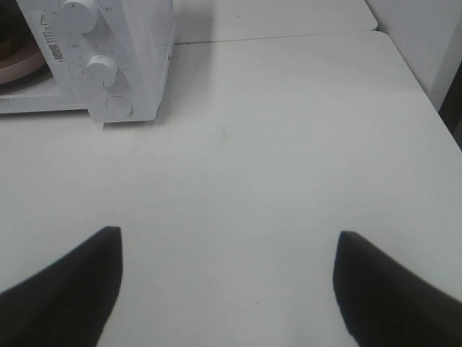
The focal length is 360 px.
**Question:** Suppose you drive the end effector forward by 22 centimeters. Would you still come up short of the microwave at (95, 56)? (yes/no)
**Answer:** Yes

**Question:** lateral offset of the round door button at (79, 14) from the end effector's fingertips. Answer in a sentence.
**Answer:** The arm's lateral step to align the jaws with the round door button at (79, 14) is 15.8 centimeters left.

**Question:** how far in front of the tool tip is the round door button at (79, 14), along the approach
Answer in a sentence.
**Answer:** The approach-axis offset between the TCP and the round door button at (79, 14) is 32.9 centimeters.

